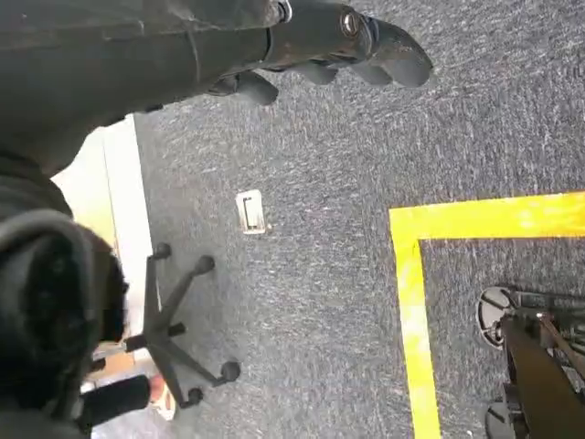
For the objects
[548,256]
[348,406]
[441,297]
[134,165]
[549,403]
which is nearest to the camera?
[549,403]

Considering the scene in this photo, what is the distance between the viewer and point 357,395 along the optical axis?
2.491 ft

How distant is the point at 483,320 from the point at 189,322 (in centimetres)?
92.3

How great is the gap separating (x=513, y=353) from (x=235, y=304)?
0.77 meters

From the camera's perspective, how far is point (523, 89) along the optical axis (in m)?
0.48

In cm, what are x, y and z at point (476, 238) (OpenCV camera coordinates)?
(27.0, 2.7, 54.7)

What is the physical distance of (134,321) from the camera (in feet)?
4.66

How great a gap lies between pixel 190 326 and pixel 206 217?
365mm

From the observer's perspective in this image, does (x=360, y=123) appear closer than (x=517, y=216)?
No

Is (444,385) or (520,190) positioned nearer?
(520,190)

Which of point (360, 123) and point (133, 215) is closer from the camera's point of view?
point (360, 123)

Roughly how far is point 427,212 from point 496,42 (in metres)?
0.26

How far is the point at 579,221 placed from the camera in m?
0.45

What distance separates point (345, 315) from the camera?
0.76m

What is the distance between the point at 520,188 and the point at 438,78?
0.666 ft

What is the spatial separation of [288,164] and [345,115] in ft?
0.59

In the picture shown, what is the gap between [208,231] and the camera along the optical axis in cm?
109.6

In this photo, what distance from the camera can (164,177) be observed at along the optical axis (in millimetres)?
1244

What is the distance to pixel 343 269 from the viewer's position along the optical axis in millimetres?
752

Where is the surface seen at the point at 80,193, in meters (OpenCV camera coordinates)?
(-0.684, -0.085, 1.350)

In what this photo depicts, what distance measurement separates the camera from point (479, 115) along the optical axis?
0.52 meters

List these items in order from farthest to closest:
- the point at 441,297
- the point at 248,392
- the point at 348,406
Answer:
the point at 248,392 → the point at 348,406 → the point at 441,297

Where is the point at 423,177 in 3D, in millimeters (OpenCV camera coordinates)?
(208, -66, 601)
